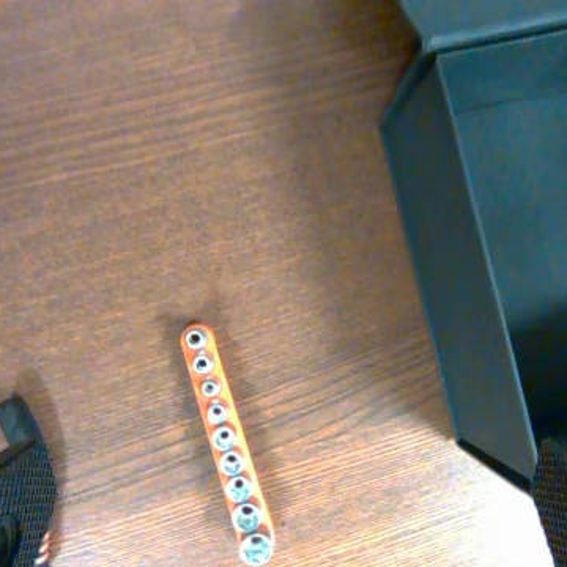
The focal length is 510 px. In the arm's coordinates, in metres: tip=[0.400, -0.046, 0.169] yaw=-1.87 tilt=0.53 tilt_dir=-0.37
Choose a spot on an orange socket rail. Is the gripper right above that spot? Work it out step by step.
Orange socket rail: at (221, 418)
Where the gripper would land: (281, 371)
Error right in the picture ≈ -0.029 m
Error up in the picture ≈ -0.021 m
Picture right, in the arm's axes = (cos(yaw), sin(yaw)) = (cos(-1.87), sin(-1.87)) = (-0.295, -0.956)
Picture up, in the arm's axes = (-sin(yaw), cos(yaw)) = (0.956, -0.295)
Move = error right × picture right + error up × picture up = -0.029 × (-0.295, -0.956) + (-0.021) × (0.956, -0.295) = (-0.012, 0.034) m
Target = tip + move = (0.400, -0.046) + (-0.012, 0.034) = (0.388, -0.012) m
Distance to move = √((-0.012)² + 0.034²) = 0.036 m
Lined up (within 0.02 m)? 0.036 ≥ 0.02, so no
